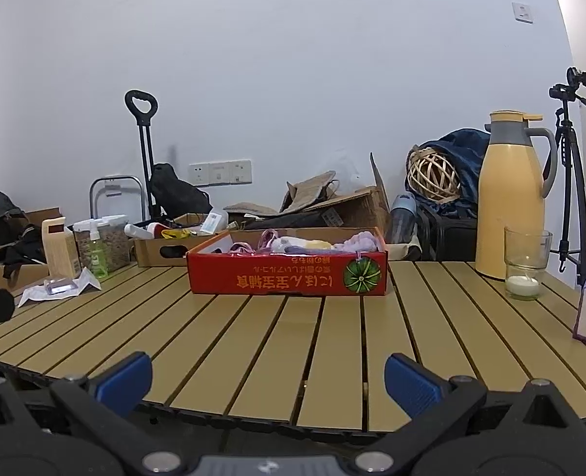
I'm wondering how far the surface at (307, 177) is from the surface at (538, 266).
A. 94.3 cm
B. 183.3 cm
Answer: A
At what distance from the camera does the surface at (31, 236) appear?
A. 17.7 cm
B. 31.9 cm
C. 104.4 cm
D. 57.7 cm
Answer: C
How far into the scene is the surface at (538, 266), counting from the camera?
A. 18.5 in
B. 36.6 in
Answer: A
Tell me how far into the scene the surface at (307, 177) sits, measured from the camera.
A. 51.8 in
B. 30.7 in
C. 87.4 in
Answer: A
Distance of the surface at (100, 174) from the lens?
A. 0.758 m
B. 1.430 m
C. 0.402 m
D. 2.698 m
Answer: B
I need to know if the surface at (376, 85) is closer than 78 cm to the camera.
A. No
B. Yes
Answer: A
